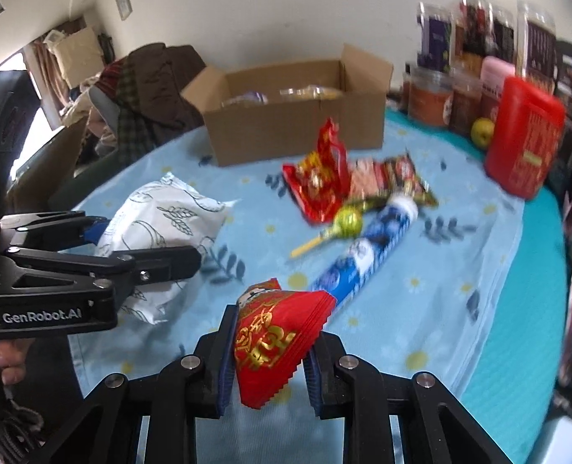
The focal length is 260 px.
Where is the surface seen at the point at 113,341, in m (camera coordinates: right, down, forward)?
(-0.147, 0.092, 0.170)

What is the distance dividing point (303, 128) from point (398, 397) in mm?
299

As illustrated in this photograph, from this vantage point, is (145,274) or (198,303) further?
(198,303)

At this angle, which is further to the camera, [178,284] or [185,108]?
[185,108]

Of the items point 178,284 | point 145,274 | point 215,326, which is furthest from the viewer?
point 215,326

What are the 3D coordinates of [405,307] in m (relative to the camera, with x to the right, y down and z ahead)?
(0.091, 0.056, 0.174)

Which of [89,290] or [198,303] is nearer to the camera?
[89,290]

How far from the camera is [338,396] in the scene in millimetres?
64

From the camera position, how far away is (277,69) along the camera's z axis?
43.8cm

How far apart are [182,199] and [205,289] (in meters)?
0.101

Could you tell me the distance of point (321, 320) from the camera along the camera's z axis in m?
0.085

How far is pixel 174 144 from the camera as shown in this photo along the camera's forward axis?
0.391 m

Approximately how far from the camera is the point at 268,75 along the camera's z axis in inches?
17.57

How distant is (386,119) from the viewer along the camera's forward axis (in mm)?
415

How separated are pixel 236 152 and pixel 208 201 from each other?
8.31 inches

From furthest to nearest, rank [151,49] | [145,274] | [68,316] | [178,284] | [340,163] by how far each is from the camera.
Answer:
[151,49], [340,163], [178,284], [145,274], [68,316]

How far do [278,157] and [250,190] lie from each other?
7.3cm

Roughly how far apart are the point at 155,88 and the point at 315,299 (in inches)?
36.39

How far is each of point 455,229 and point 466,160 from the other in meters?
0.161

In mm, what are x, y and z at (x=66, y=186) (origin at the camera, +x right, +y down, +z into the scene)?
(-885, -201, 754)

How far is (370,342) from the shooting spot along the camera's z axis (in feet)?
0.525

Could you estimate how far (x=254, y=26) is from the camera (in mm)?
704

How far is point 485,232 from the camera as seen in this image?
204 millimetres
